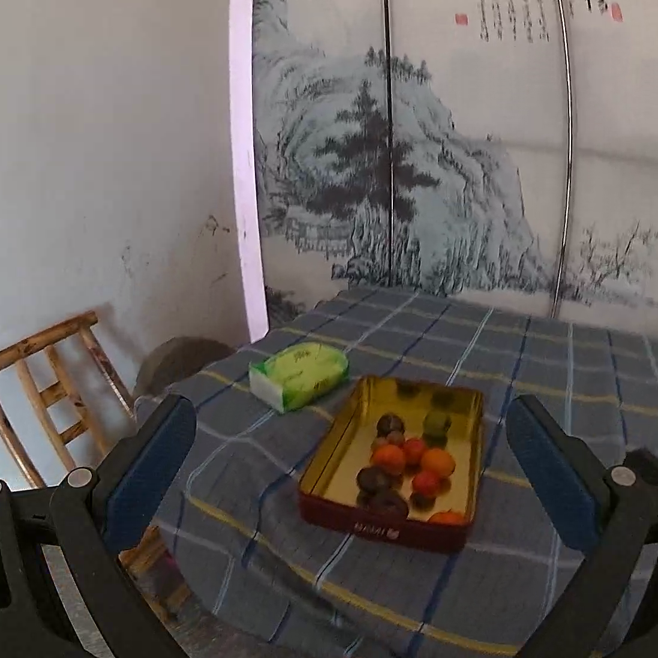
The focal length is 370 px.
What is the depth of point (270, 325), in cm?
139.2
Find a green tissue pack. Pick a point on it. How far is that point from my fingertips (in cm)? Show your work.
Where the fingertips would meet: at (348, 386), depth ≈ 13.1 cm
Green tissue pack: at (294, 376), depth ≈ 51.3 cm
Forward = object depth − fingertip depth = 51.3 − 13.1 = 38.2 cm
Right of the fingertips ≈ -7.9 cm
Down from the fingertips ≈ 8.9 cm
Total distance = √(forward² + right² + down²) = √(38.2² + (-7.9)² + 8.9²) = 40.0 cm
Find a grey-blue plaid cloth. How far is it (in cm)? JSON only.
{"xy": [324, 593], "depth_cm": 24.4}
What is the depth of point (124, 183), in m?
0.876
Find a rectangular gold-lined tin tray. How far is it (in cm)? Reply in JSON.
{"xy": [327, 485], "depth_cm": 37.9}
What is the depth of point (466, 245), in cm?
98.1
